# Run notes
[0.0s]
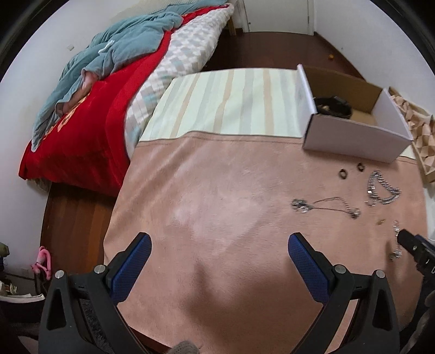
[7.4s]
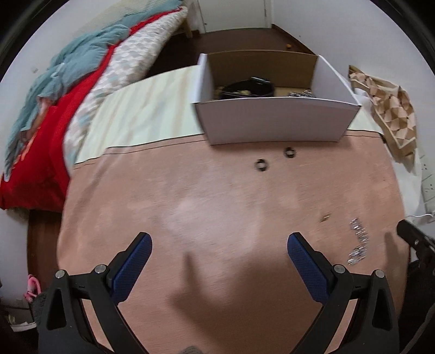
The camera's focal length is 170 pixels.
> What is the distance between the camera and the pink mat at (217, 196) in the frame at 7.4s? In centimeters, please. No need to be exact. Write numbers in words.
Eighteen centimetres.
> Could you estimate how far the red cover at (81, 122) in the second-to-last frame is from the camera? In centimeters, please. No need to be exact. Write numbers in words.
Thirty-one centimetres.
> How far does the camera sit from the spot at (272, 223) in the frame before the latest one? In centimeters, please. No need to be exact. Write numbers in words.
Nineteen centimetres.
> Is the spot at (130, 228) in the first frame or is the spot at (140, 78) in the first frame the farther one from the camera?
The spot at (140, 78) in the first frame.
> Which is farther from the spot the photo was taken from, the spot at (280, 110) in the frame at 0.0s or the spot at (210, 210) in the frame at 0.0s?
The spot at (280, 110) in the frame at 0.0s.
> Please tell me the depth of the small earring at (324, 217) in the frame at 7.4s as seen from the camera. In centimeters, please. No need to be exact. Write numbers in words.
Fifteen centimetres.
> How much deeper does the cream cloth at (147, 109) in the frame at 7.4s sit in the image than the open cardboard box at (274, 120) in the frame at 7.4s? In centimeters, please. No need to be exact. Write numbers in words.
Ten centimetres.
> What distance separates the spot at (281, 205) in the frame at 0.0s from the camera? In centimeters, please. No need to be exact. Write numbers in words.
Nineteen centimetres.
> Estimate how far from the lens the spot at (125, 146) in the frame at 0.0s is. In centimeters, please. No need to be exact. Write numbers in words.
Thirty centimetres.
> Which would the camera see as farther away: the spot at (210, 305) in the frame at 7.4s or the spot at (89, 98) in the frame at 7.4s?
The spot at (89, 98) in the frame at 7.4s.
